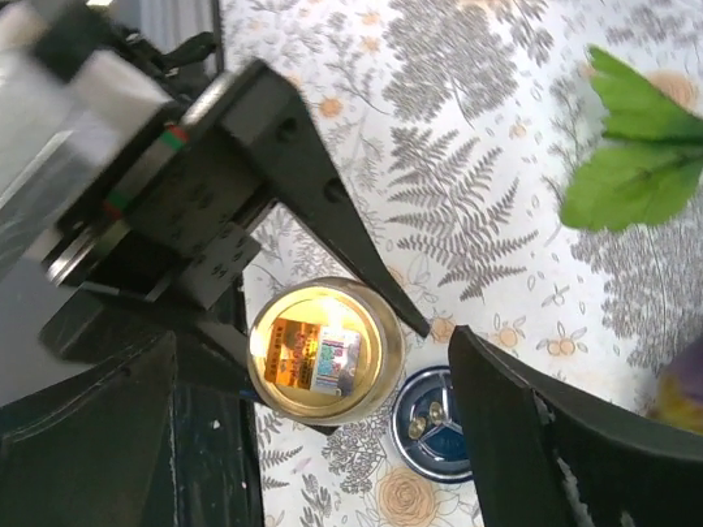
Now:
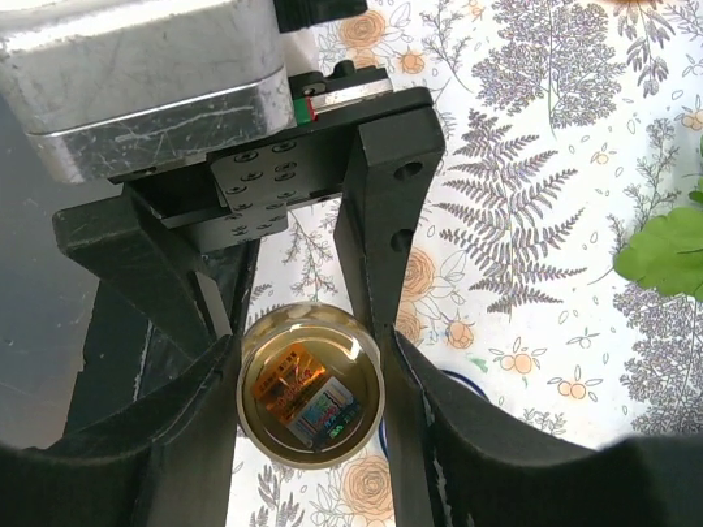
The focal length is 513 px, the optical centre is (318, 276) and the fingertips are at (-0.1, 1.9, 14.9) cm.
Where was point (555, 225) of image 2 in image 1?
[497, 203]
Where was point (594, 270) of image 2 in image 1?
[544, 230]
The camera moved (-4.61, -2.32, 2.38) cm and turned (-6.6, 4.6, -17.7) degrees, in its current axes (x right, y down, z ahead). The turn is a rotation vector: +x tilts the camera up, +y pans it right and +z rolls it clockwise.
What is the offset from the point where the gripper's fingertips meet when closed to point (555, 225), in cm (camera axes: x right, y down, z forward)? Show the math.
Match in image 1: (497, 203)
Lens distortion: small
Without the rotation = (497, 203) rotated by (6.6, -4.6, 17.7) degrees = (478, 197)
Shift in x = 478 − 555 = -77 px
Pixels from centre = 478 − 318 = 160 px
Depth = (focal length × move right − pixels from centre × move ahead) / shift = (513 × (-4.61) − 160 × 2.38) / (-77) = (-2364.93 − 380.8) / (-77) = -2745.73 / (-77) = 35.7 cm
Right of the camera ≈ 16.6 cm
Down from the camera ≈ -3.5 cm
From the fingertips = (right, down, depth) − fingertips = (16.6, -3.5, 35.7) − (-0.1, 1.9, 14.9) = (16.7, -5.4, 20.8) cm
Between the fingers? no
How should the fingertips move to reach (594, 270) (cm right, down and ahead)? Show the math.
Match in image 1: (544, 230)
Lens distortion: small
Without the rotation = (544, 230) rotated by (6.6, -4.6, 17.7) degrees = (511, 237)
Shift in x = 511 − 594 = -83 px
Pixels from centre = 511 − 318 = 193 px
Depth = (focal length × move right − pixels from centre × move ahead) / shift = (513 × (-4.61) − 193 × 2.38) / (-83) = (-2364.93 − 459.34) / (-83) = -2824.27 / (-83) = 34.0 cm
Right of the camera ≈ 18.5 cm
Down from the camera ≈ -0.4 cm
From the fingertips = (right, down, depth) − fingertips = (18.5, -0.4, 34.0) − (-0.1, 1.9, 14.9) = (18.6, -2.3, 19.1) cm
Between the fingers? no
